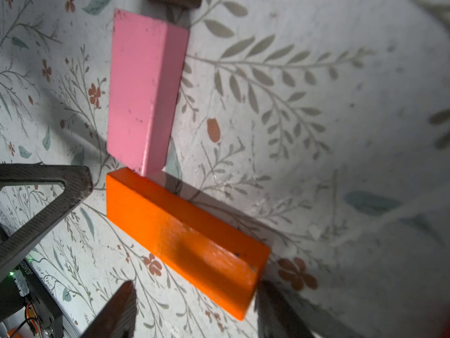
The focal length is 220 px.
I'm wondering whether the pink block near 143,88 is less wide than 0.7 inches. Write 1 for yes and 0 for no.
0
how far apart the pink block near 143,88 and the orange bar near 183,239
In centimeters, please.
6.0 centimeters
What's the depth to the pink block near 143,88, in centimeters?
9.0 centimeters
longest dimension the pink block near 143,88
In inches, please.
2.3 inches
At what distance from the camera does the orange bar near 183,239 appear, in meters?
0.095 meters
